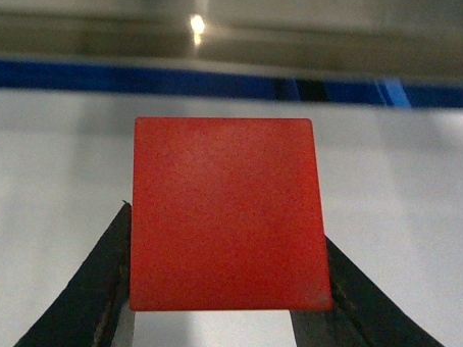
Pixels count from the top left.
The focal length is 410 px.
Query: How wide does the hand have to open to take the plain matte red magnetic block?
A: 1.4 inches
B: 0.3 inches
C: 0.7 inches
Result: A
Query: the depth at the plain matte red magnetic block?
A: 2.9 inches
B: 1.4 inches
C: 6.2 inches
Result: A
